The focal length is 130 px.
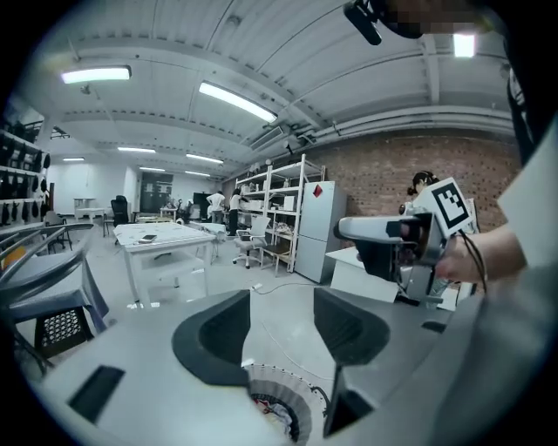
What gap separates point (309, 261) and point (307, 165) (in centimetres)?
162.2

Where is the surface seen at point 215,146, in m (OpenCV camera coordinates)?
(-2.028, -2.430, 3.474)

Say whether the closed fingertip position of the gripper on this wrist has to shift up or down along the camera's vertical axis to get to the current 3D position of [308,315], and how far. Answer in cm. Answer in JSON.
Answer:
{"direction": "down", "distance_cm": 90.8}

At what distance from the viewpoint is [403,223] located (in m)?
0.120

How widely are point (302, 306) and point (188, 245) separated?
1321 millimetres

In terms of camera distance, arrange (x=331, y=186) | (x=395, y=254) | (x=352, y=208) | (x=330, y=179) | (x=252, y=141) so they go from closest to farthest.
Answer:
(x=395, y=254)
(x=331, y=186)
(x=352, y=208)
(x=330, y=179)
(x=252, y=141)

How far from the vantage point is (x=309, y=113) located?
73.32 inches

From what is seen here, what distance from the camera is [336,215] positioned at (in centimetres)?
187.6

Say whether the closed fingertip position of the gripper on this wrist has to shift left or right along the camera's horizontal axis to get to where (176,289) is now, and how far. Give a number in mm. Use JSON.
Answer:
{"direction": "left", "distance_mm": 1272}

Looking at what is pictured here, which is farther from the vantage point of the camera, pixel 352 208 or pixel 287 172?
pixel 287 172

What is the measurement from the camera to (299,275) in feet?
6.973

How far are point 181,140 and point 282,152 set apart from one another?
9.969 feet

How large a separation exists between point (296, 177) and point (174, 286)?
298.5 cm

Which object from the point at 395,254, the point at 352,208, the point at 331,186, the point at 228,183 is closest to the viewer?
the point at 395,254

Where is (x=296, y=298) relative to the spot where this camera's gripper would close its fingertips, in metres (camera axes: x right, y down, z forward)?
(0.175, 0.862, 1.392)

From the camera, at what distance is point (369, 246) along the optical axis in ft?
0.569

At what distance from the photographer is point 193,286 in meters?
1.412

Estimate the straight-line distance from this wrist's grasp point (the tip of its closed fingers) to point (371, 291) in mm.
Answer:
919

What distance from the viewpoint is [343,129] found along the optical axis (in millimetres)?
1803

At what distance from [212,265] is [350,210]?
8.457ft

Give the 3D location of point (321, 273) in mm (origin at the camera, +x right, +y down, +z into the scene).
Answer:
(590, 713, 1829)

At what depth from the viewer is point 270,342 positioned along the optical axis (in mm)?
846

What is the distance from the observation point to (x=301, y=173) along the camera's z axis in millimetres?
2086

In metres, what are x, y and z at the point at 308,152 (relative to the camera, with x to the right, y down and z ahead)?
(0.628, -1.684, 2.805)

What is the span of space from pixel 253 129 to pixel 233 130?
0.524 m

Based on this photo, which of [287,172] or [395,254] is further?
[287,172]

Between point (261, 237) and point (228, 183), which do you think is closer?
point (261, 237)
